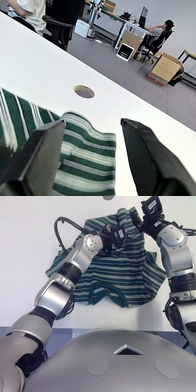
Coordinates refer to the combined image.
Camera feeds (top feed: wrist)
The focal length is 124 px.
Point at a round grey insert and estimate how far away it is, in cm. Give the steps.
Position in the image: (84, 91)
Opposite edges: (75, 87), (93, 96)
Span in the image = sqrt((93 - 75)^2 + (96 - 87)^2) = 20 px
Physical span: about 5.1 cm
Distance from the camera = focal length * physical span / span in the image = 124 * 5.1 / 20 = 31.6 cm
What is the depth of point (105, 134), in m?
0.21
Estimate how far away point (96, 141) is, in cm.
18.8
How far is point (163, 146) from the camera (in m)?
0.06
